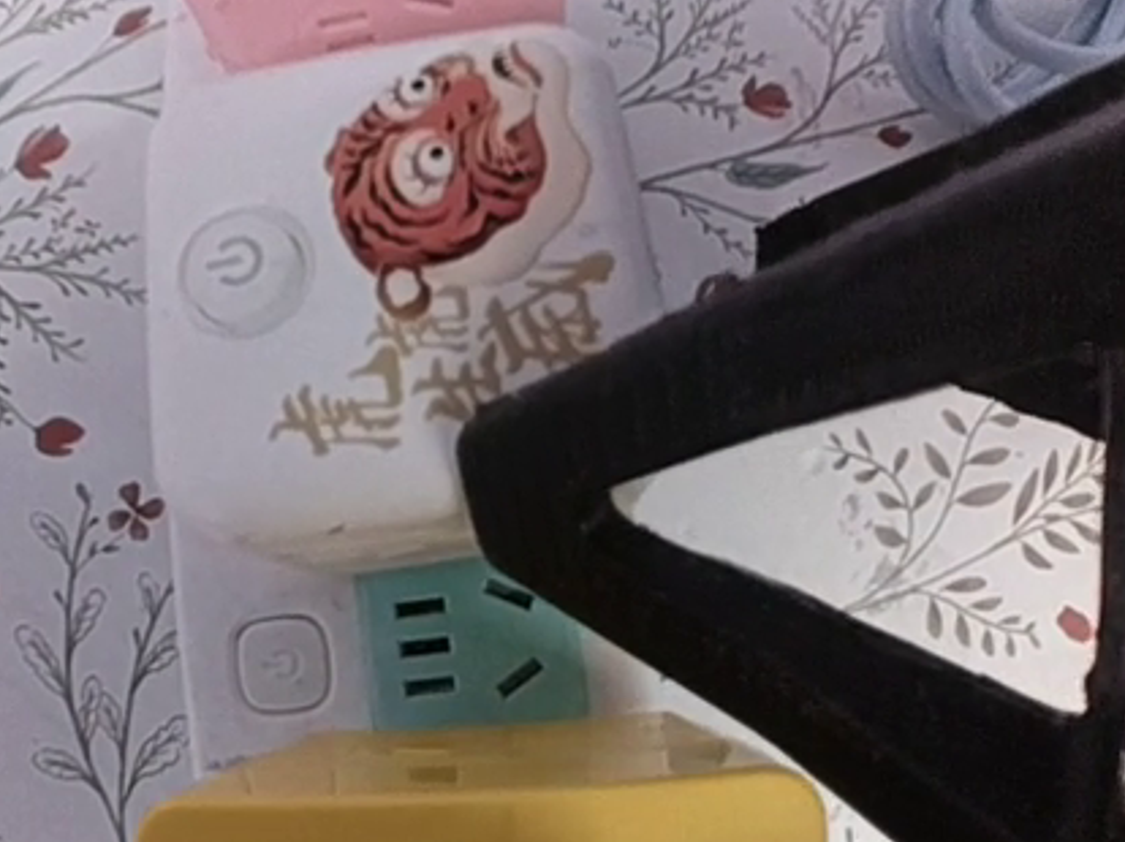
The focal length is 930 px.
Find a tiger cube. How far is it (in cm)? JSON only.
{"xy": [395, 232], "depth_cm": 9.4}
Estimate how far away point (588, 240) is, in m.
0.093
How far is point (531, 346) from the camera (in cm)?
9.1
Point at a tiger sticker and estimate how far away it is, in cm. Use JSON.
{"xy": [463, 167], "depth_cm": 9.5}
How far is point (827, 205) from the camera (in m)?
0.143
